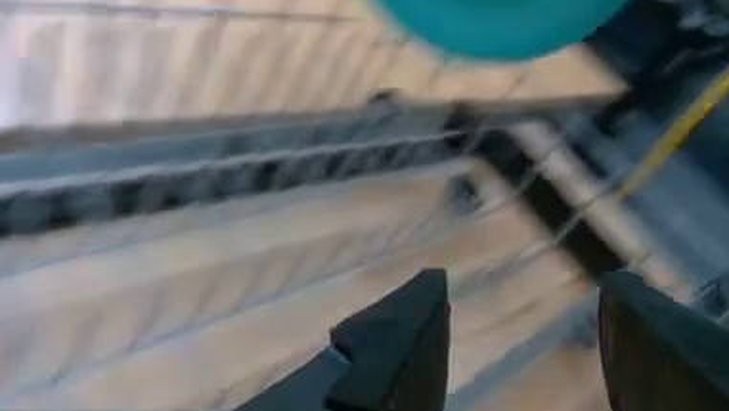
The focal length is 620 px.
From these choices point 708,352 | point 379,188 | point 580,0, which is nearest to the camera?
point 708,352

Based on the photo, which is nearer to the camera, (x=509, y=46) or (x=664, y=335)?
(x=664, y=335)

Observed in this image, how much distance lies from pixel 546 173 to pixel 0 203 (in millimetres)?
588

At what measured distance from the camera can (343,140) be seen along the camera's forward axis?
617 mm

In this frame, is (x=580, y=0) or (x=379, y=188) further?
(x=379, y=188)

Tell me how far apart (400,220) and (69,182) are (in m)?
0.28

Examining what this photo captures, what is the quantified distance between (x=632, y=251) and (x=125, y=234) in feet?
1.87

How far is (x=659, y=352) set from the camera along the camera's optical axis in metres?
0.07

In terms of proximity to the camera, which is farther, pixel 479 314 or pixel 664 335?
pixel 479 314

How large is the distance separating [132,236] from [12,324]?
0.10 metres

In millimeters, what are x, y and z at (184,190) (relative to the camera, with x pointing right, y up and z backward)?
(-136, 12, -499)

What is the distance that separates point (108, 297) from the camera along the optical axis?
413 millimetres

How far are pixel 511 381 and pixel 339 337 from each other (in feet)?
1.53

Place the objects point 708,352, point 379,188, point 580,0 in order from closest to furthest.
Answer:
point 708,352, point 580,0, point 379,188

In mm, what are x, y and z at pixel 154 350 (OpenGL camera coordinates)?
(-126, -88, -399)

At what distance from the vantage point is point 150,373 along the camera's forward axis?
0.39m

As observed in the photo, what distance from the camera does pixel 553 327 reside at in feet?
1.91

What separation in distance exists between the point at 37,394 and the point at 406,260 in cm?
29.4

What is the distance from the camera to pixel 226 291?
0.45 m

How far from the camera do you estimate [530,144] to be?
820 millimetres

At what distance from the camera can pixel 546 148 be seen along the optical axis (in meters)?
0.83

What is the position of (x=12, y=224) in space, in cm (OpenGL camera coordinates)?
(-21.8, -1.2, -42.1)

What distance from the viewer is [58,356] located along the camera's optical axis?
1.224 feet
